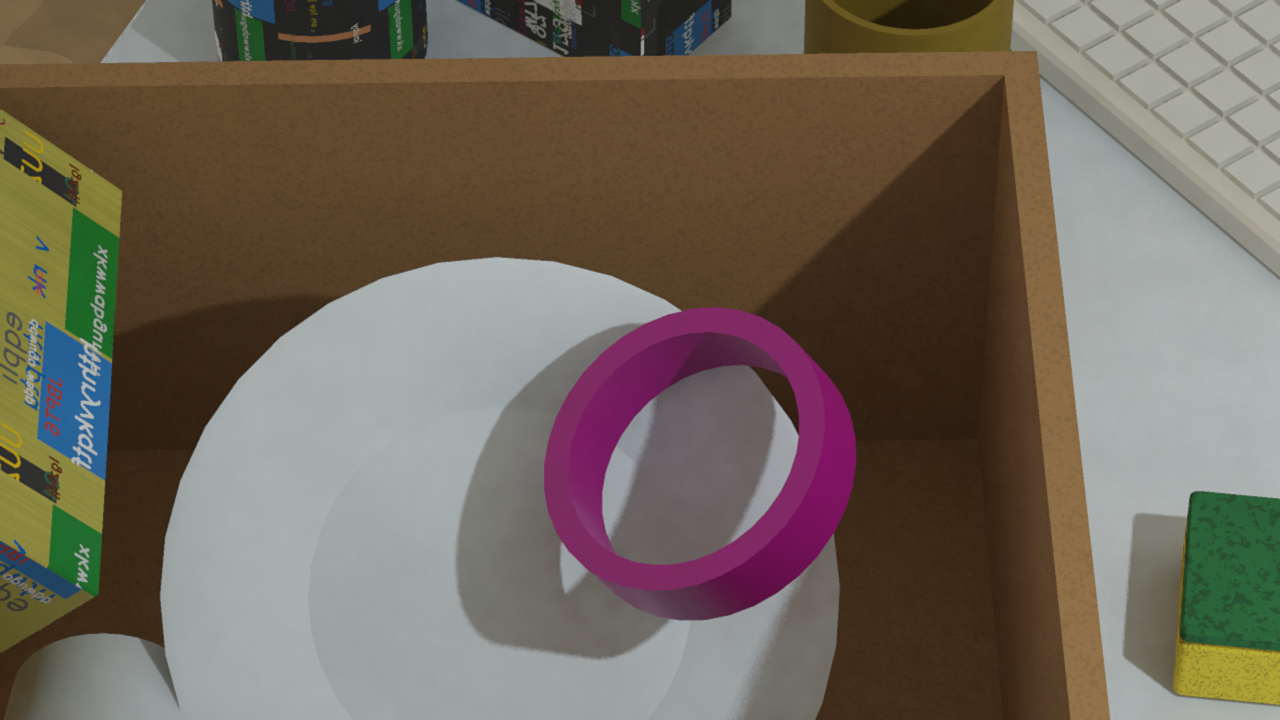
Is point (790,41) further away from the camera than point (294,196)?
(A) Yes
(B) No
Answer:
A
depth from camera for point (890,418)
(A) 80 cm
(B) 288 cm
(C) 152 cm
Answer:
C
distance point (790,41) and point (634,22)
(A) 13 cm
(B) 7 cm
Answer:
B
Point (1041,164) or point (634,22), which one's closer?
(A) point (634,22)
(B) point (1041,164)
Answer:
B
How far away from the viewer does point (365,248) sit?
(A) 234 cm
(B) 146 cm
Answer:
B
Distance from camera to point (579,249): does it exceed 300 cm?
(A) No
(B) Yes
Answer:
A
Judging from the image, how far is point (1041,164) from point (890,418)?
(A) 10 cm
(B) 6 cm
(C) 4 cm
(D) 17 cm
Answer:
D
